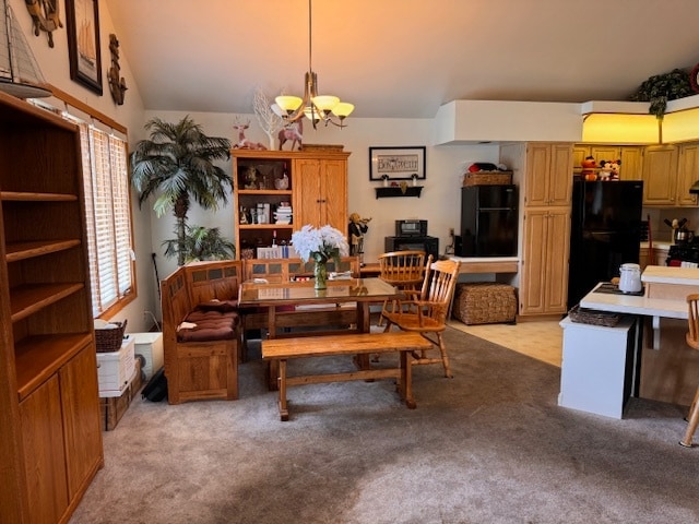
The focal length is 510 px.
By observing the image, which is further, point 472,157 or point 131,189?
point 472,157

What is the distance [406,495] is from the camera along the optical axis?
244cm

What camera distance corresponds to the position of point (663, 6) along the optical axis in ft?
15.6

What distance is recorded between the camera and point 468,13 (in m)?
4.64

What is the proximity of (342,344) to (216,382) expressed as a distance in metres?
0.95

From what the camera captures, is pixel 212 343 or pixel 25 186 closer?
pixel 25 186

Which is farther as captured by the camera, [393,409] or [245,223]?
[245,223]

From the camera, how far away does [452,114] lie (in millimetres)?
5656

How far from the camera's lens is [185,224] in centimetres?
544

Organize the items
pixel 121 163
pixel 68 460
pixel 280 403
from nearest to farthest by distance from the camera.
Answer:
pixel 68 460 → pixel 280 403 → pixel 121 163

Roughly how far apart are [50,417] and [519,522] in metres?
2.05

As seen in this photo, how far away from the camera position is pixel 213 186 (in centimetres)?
500

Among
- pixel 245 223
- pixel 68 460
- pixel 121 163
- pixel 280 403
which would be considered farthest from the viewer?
pixel 245 223

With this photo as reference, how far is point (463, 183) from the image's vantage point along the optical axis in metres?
6.27

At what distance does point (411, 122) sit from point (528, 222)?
1.84 m

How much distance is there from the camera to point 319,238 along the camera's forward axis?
3.82 meters

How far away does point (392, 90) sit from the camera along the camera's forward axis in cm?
560

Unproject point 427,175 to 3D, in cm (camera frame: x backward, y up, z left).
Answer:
(-629, 108, -97)

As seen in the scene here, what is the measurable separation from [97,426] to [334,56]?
3927mm

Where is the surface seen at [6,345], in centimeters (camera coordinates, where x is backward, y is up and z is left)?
(-174, -29, 118)

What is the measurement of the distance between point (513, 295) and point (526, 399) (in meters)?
2.45

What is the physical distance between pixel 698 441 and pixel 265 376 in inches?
115

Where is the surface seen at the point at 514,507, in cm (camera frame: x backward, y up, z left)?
(-234, -113, -76)
